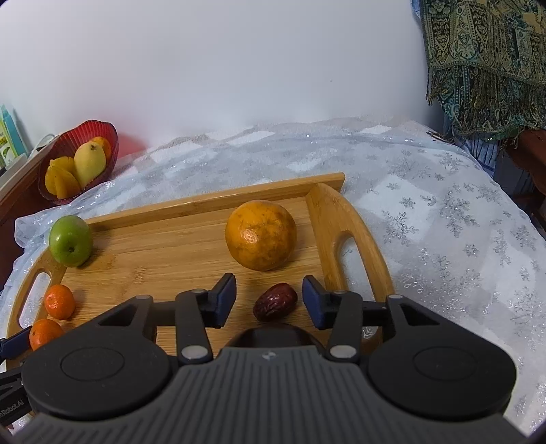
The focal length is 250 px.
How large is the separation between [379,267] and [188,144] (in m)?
0.457

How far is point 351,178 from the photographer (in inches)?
11.52

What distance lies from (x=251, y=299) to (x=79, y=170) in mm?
424

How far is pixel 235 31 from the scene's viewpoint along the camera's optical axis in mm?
408

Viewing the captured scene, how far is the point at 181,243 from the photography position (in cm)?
23.8

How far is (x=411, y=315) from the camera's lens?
0.076 m

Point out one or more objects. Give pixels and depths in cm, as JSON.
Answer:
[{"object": "apple", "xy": [71, 240], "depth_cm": 21.2}, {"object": "large yellowish orange", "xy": [260, 235], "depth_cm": 17.2}, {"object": "lacy white cloth", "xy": [443, 239], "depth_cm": 20.0}, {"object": "wooden tray", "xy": [163, 252], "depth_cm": 23.3}, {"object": "red bowl", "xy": [102, 131], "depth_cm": 45.3}, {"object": "red date", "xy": [274, 302], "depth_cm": 15.8}]

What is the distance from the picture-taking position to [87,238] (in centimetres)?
23.1

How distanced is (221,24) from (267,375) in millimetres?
556

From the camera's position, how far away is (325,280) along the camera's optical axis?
0.184m

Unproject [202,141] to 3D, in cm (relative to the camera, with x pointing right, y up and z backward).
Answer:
(-14.0, 15.8, -49.5)

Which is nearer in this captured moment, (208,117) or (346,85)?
(346,85)

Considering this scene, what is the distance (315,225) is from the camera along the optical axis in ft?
0.732

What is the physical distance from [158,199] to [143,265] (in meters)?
0.130

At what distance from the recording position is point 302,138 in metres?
0.400

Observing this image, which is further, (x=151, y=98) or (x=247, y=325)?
(x=151, y=98)

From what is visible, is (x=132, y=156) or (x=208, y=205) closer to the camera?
(x=208, y=205)

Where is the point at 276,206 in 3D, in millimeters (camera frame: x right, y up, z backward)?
(5, 9, -187)
